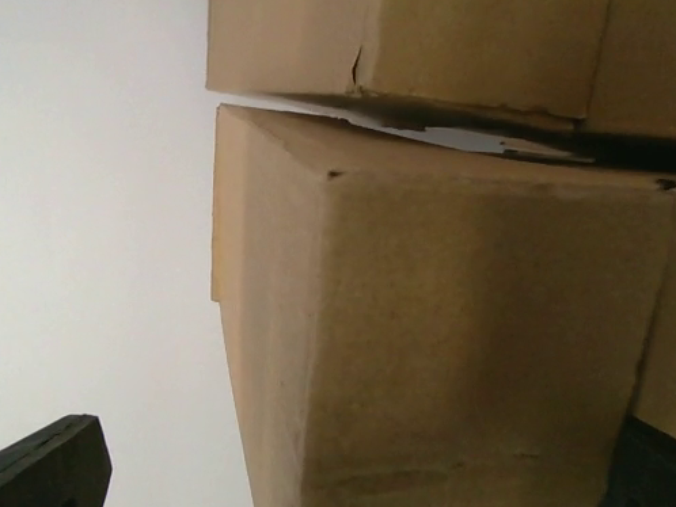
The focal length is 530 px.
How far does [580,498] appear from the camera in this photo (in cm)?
8.9

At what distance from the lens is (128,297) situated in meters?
0.392

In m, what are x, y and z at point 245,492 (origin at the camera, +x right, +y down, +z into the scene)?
(-0.084, 0.217, 0.475)

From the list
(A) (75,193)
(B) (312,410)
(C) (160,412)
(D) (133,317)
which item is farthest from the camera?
(C) (160,412)

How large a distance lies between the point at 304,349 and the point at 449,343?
21mm

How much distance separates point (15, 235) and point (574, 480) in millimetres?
373

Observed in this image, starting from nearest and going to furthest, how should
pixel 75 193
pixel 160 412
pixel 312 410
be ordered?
pixel 312 410 → pixel 75 193 → pixel 160 412

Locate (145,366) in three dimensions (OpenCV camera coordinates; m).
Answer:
(-0.149, 0.088, 0.411)

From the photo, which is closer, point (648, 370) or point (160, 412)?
point (648, 370)

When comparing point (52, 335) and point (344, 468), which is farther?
point (52, 335)

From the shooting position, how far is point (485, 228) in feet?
0.235

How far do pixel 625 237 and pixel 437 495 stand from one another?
1.91 inches

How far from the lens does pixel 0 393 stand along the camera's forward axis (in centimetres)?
37.8

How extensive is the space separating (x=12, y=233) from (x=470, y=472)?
14.35 inches

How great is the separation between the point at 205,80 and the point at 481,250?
1.115 feet

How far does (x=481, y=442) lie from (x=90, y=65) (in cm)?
35.4

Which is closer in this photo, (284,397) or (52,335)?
(284,397)

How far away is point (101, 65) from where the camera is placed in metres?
0.346

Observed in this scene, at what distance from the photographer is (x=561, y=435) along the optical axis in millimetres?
84

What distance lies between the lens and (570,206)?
74mm

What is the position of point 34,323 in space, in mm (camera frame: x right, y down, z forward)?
(-215, 50, 374)

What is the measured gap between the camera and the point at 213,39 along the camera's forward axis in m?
0.316

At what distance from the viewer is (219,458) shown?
457mm
